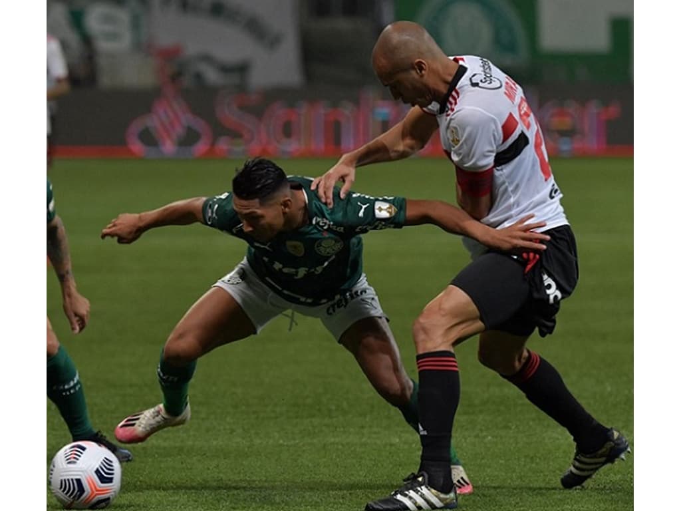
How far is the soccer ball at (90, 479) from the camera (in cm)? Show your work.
Opposite edges: (49, 475), (121, 475)
Actual size ≈ 28.4 cm
Size in pixels = 121 - 49 = 72 px
Focal length ≈ 2980 px
Distance = focal length × actual size / size in pixels = 2980 × 28.4 / 72 = 1175.4 cm
